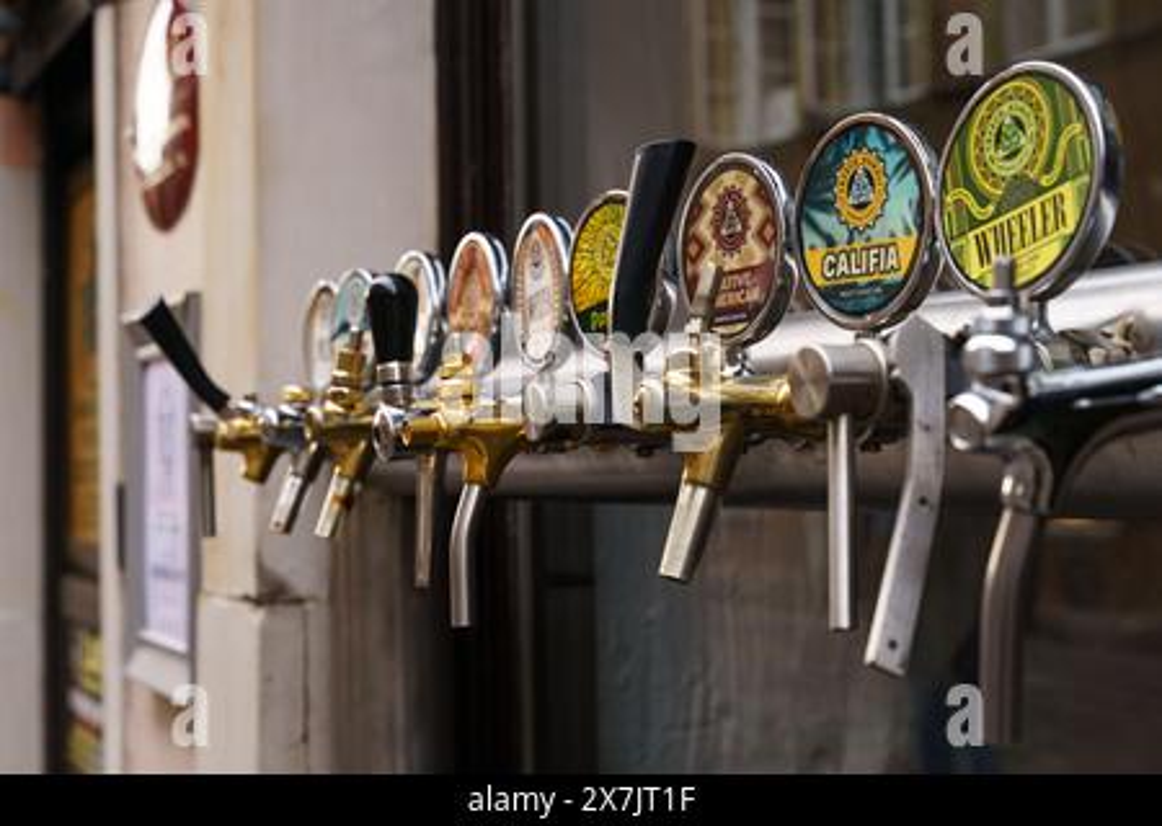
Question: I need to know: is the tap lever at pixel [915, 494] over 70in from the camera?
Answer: nope

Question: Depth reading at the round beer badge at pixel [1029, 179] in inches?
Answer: around 38.6in

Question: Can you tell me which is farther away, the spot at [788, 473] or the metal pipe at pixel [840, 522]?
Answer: the spot at [788, 473]

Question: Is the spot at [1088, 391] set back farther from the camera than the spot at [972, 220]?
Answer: nope

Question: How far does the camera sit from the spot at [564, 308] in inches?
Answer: around 51.4in

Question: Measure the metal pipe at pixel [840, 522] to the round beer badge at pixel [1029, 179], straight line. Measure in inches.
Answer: around 6.2in

